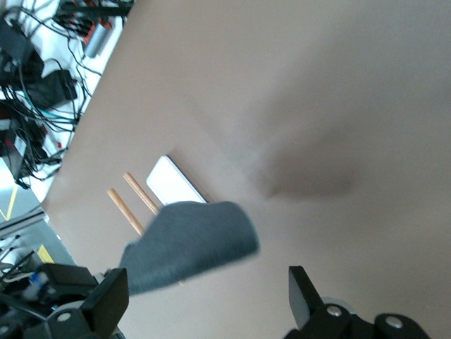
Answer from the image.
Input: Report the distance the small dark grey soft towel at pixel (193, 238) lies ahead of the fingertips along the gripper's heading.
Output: Along where the gripper points, the separation between its tips and the small dark grey soft towel at pixel (193, 238) is 10.0 centimeters.
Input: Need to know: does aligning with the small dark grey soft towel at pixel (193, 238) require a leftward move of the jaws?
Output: yes
